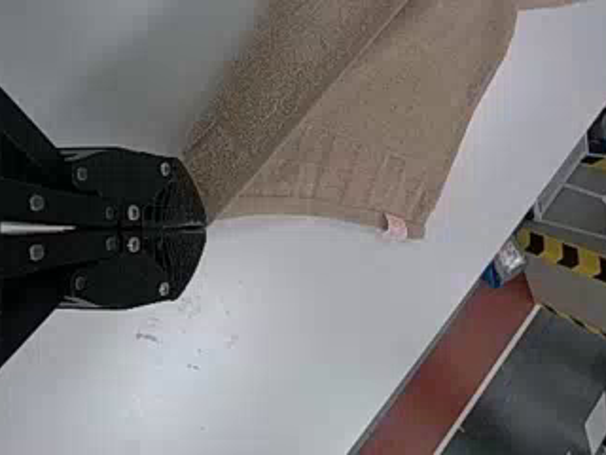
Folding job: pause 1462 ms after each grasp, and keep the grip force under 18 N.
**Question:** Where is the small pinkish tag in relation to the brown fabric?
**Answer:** The small tag is attached to the edge of the brown fabric, near its corner.

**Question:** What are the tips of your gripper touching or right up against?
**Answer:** The edge of a brown towel

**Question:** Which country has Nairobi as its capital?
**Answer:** Kenya

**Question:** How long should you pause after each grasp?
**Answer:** 1462 ms

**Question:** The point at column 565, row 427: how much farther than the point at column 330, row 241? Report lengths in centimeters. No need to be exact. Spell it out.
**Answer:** Four hundred nineteen centimetres.

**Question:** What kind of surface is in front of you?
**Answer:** A smooth white tabletop

